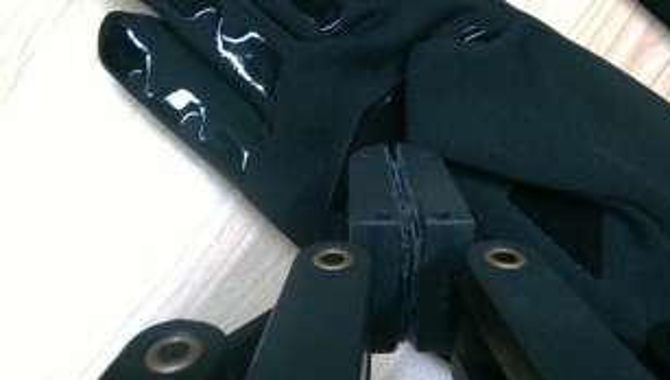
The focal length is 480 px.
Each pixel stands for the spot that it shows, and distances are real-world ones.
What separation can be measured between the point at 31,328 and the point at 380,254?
0.287 feet

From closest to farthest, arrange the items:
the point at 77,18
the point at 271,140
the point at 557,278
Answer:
1. the point at 557,278
2. the point at 271,140
3. the point at 77,18

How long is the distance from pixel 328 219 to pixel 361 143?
2.1cm

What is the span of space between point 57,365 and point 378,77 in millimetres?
103

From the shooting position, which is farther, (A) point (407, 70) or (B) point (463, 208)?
(A) point (407, 70)

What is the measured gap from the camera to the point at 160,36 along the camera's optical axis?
0.426 ft

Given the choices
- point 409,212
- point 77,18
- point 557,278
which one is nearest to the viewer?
point 557,278

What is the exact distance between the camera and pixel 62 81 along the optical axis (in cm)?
13.3

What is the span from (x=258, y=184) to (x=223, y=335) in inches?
2.15

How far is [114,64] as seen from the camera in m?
0.131

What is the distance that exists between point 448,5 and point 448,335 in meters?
0.090

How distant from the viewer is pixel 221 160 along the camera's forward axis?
0.125 meters

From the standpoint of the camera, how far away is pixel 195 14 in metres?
0.133

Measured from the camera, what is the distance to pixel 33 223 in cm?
12.1

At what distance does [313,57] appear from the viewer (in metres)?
0.120

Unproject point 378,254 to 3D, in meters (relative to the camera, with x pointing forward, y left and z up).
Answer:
(0.084, -0.008, -0.011)

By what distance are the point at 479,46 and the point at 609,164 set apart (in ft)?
0.142

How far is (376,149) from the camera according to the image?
11.1 centimetres

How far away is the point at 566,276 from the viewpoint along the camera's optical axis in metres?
0.105

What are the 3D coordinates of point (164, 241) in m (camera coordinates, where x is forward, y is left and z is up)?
(0.122, 0.043, -0.013)

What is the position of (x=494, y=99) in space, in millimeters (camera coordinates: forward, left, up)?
(114, -39, 22)

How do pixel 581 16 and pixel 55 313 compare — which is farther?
pixel 581 16
